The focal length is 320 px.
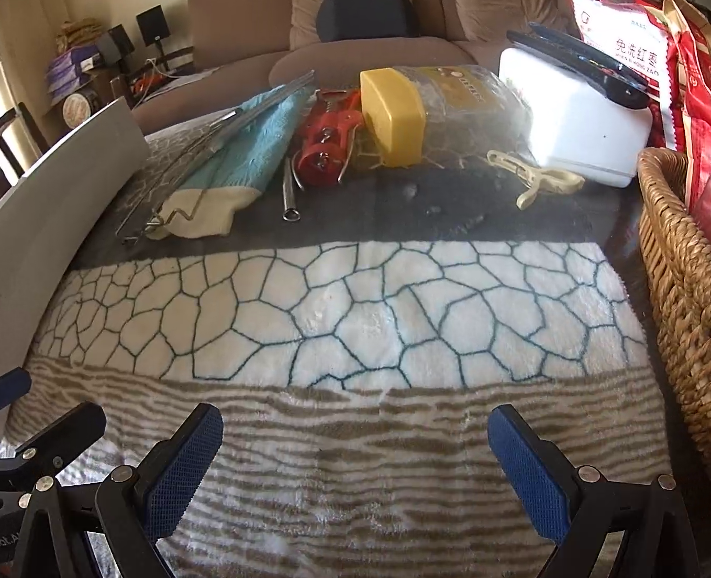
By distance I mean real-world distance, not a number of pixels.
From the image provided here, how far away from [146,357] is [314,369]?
103 mm

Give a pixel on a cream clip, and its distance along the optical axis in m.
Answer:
(535,180), 0.208 m

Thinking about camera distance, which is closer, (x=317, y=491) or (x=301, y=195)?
(x=317, y=491)

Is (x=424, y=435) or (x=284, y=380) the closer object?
(x=424, y=435)

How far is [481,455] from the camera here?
0.351 ft

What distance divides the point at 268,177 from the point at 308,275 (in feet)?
0.34

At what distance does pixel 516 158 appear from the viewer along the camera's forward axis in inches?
9.50

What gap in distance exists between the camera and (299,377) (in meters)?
0.14

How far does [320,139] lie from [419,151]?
0.274ft

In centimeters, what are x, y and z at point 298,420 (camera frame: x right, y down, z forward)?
(-2.4, 5.5, 12.6)

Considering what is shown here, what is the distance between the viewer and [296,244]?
0.656ft

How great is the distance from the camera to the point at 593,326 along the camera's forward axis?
5.34 inches

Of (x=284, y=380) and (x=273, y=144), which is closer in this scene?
(x=284, y=380)

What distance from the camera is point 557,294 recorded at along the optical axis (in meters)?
0.15

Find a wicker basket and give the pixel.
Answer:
(702,329)

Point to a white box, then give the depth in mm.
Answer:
[577,120], 185 mm

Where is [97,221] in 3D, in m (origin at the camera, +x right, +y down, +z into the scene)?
(-0.306, -0.087, 0.287)

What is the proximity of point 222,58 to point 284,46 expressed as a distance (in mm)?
319

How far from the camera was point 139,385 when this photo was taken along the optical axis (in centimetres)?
14.3

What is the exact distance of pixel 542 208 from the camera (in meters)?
0.20
